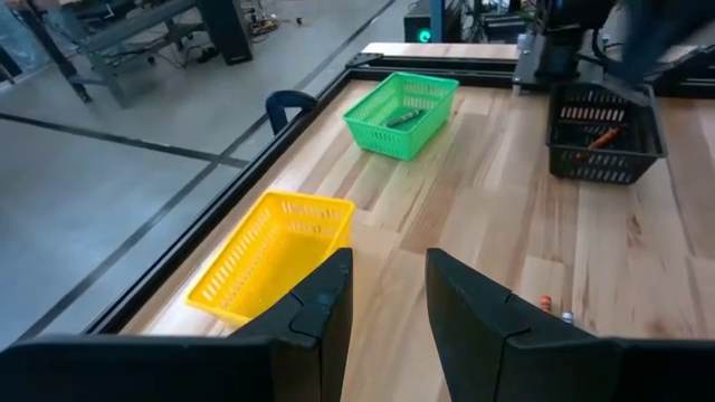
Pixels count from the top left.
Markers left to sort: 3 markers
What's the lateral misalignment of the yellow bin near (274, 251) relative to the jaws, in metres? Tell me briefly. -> Probably 0.11 meters left.
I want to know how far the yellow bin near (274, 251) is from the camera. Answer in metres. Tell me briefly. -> It's roughly 0.41 meters from the lens.
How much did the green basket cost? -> The photo can't tell us what the green basket cost.
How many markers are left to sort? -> There are 3 markers left to sort.
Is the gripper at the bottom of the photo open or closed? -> Open
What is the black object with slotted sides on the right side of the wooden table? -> A plastic basket
